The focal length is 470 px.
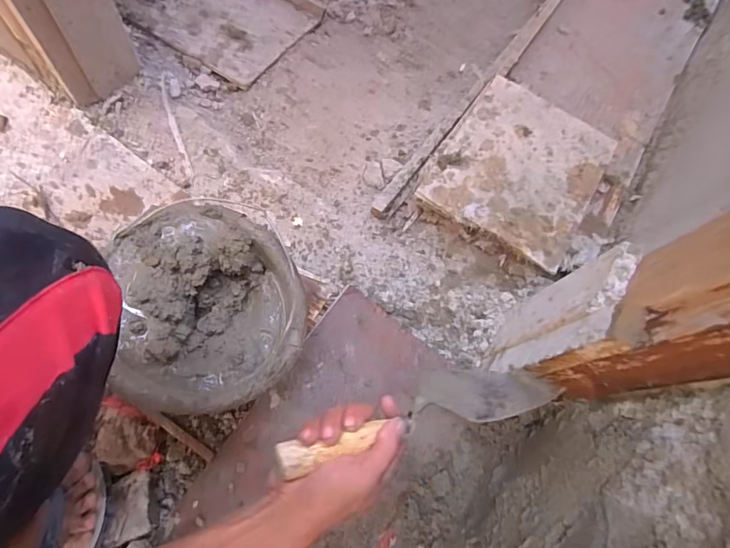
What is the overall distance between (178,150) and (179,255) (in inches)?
12.51

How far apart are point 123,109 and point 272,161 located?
0.267m

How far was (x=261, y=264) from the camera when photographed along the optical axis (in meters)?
0.605

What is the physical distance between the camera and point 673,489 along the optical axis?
0.366m

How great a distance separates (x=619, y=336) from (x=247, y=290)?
16.37 inches

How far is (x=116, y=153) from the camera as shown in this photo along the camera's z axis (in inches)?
29.88

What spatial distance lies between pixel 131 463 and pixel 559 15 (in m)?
1.108

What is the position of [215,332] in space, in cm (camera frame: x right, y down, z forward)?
(-18.8, 7.4, 57.7)

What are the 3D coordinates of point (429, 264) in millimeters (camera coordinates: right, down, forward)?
(104, -15, 783)

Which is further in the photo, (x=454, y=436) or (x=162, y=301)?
(x=454, y=436)

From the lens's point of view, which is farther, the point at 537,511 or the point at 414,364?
the point at 414,364

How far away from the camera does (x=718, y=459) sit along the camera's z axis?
1.110 ft

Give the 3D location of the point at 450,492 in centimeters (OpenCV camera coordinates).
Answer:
(11.3, 29.2, 63.7)

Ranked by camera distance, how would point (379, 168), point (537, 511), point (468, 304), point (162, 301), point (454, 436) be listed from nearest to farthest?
point (537, 511), point (162, 301), point (454, 436), point (468, 304), point (379, 168)

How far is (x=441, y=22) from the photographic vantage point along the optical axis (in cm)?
111.4

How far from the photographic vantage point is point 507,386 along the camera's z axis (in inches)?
19.20

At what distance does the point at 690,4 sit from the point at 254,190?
3.432 feet

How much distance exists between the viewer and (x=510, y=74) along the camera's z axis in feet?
3.041

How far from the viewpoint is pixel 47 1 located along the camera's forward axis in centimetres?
60.5

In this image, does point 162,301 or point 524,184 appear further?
point 524,184

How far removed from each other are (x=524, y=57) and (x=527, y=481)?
78.3 cm

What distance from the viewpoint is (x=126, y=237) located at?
0.567 meters

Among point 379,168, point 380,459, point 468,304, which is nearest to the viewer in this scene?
point 380,459
